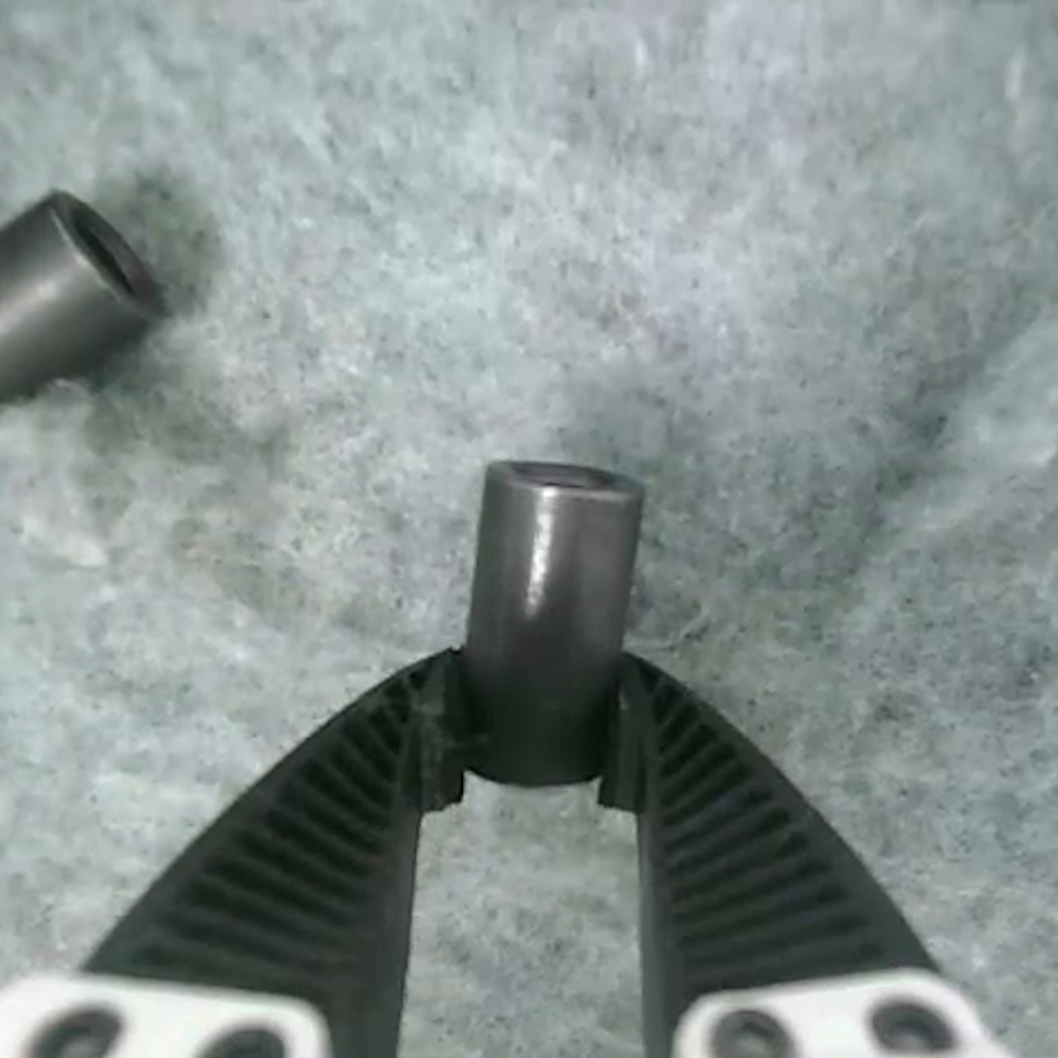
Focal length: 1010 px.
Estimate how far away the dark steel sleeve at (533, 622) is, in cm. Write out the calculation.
Real size ≈ 1.8 cm
Opposite edges: (469, 614), (623, 634)
Size in pixels = √((623 - 469)² + (634 - 614)²) = 155 px
Depth = focal length · real size / size in pixels = 1010 · 1.8 / 155 = 11.7 cm
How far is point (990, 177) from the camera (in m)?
0.128
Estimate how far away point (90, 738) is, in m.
0.134
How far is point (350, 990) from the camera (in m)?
0.081
